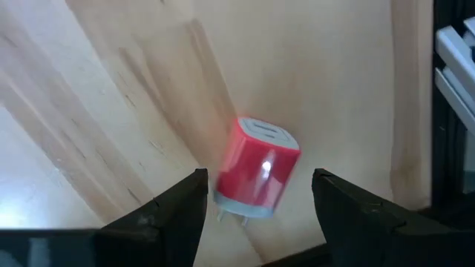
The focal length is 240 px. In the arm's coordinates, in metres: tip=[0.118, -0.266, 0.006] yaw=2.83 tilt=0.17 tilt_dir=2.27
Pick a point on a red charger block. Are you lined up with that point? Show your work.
Red charger block: pixel (258, 176)
Where the gripper would land: (261, 177)
Error right in the image ≈ -0.003 m
Error up in the image ≈ 0.007 m
Image right, in the arm's axes = (cos(yaw), sin(yaw)) = (cos(2.83), sin(2.83)) = (-0.952, 0.307)
Image up, in the arm's axes = (-sin(yaw), cos(yaw)) = (-0.307, -0.952)
Move = error right · image right + error up · image up = -0.003 · (-0.952, 0.307) + 0.007 · (-0.307, -0.952) = (0.001, -0.008) m
New position = tip + move = (0.118, -0.266) + (0.001, -0.008) = (0.119, -0.274) m
Length of the move = √(0.001² + (-0.008)²) = 0.008 m
Lined up (within 0.02 m)? 0.008 < 0.02, so yes
